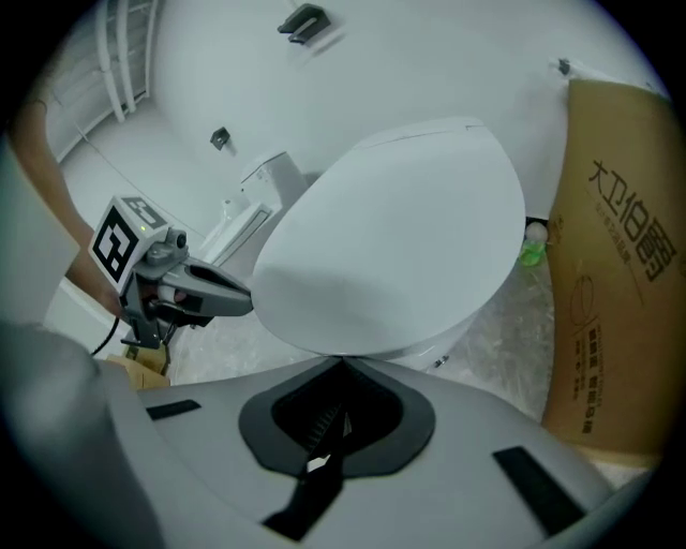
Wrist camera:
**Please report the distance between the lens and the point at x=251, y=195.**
about 0.869 meters

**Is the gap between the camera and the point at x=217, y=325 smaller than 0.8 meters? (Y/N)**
N

